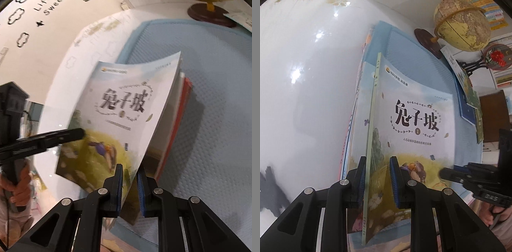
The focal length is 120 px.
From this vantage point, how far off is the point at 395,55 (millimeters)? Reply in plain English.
Roughly 203 millimetres from the viewpoint.
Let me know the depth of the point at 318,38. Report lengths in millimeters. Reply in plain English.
Around 136 millimetres.
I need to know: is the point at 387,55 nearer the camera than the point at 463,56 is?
yep
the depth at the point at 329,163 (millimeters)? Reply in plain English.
134 millimetres or so.
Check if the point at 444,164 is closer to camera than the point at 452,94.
yep
